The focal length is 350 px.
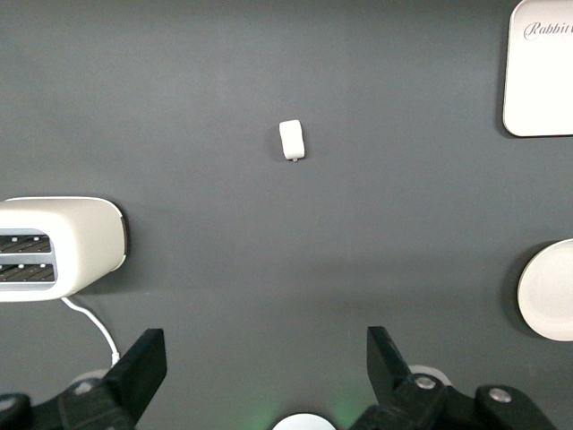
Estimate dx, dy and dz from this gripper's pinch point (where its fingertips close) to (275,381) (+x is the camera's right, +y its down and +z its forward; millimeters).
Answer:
(-17, 259, 519)

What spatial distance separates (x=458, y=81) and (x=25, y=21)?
73.3 centimetres

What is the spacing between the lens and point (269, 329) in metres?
0.665

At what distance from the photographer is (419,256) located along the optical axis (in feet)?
2.104

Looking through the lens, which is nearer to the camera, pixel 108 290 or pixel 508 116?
pixel 508 116

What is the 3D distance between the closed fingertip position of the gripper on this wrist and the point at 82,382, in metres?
0.078

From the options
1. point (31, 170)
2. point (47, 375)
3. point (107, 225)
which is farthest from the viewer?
point (47, 375)

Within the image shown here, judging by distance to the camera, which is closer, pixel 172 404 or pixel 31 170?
pixel 31 170

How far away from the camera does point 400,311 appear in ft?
2.162

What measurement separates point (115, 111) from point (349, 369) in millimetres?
644

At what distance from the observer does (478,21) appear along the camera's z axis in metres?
0.573

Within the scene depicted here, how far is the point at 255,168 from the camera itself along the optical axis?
2.019 feet

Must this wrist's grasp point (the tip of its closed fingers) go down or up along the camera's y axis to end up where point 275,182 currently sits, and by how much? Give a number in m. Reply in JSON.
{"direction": "up", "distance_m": 0.127}

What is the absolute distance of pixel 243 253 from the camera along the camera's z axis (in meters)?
0.640

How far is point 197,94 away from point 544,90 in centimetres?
59.5

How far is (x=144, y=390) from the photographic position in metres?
0.130

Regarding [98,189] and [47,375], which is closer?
[98,189]

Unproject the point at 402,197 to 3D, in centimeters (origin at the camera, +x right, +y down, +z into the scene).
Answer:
(20.3, -3.8, 62.3)

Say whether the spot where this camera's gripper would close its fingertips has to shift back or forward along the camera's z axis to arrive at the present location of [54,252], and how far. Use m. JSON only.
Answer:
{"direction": "forward", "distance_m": 0.310}

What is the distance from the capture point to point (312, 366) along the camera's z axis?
678mm

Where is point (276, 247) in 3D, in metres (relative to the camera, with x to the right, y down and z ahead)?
(-0.024, 0.053, 0.639)

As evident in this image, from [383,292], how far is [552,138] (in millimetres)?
403

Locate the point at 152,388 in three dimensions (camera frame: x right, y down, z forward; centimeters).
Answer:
(-5.4, 6.7, 13.7)

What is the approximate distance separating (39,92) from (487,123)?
0.777 metres

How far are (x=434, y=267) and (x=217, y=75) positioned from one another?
51.9cm

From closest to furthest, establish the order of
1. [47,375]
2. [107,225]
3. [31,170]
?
[107,225], [31,170], [47,375]

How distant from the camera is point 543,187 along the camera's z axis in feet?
2.032
